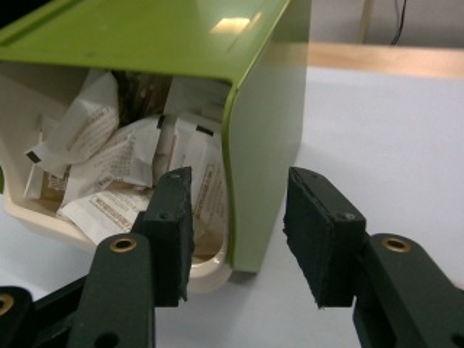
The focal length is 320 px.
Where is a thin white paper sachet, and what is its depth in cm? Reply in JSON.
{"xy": [84, 128], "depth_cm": 15.7}
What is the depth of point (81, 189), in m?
0.153
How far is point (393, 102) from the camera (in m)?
0.270
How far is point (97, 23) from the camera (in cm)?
15.3
